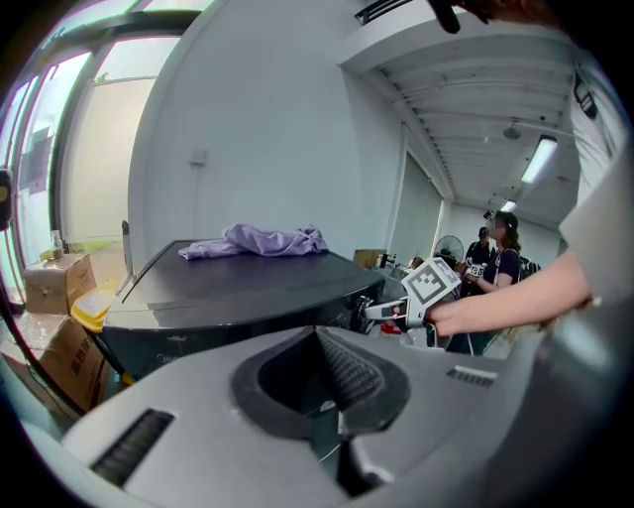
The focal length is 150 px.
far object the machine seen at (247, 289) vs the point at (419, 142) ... point at (419, 142)
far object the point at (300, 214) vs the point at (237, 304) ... point at (300, 214)
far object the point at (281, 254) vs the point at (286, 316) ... point at (281, 254)
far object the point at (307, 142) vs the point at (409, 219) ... point at (409, 219)
